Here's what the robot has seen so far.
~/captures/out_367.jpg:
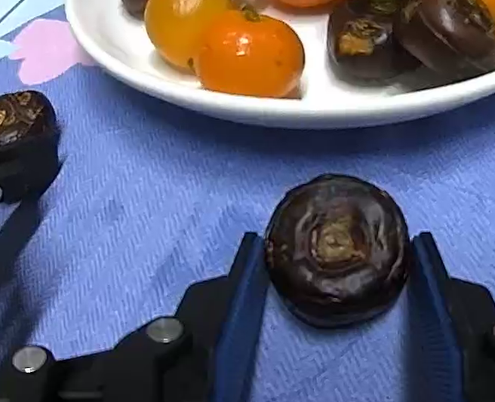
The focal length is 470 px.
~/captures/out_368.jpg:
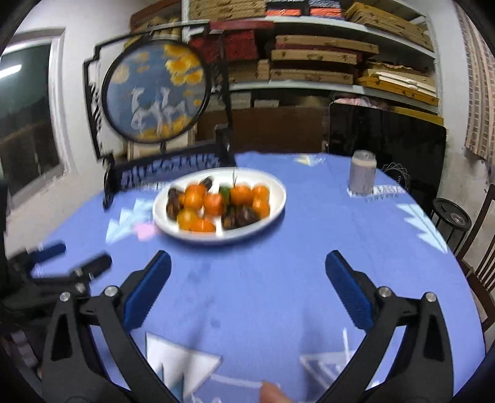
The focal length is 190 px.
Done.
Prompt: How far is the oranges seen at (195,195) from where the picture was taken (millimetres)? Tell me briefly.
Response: Roughly 317 mm.

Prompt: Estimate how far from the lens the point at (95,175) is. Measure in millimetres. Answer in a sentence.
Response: It's about 1079 mm away.

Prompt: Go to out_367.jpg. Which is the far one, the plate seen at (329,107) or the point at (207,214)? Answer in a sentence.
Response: The more distant is the point at (207,214).

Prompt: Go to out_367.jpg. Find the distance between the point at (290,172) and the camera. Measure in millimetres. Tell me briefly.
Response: About 158 mm.

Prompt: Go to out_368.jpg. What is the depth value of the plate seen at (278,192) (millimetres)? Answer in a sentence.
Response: Its depth is about 363 mm.

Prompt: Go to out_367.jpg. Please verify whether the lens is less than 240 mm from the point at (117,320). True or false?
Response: true

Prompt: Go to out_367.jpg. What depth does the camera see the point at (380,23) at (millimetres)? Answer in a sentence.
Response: It's roughly 147 mm from the lens.

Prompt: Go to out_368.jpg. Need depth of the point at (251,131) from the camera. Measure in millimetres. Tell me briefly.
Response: Somewhere near 1160 mm.

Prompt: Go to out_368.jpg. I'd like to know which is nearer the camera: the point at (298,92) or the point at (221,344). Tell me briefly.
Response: The point at (221,344), by the look of it.

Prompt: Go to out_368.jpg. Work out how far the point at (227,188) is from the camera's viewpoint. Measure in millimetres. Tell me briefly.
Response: About 297 mm from the camera.

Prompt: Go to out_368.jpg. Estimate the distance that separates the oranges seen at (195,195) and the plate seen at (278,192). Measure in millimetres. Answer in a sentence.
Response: My estimate is 156 mm.

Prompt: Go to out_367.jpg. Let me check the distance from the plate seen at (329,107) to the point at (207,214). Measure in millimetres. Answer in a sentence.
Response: The distance is about 56 mm.

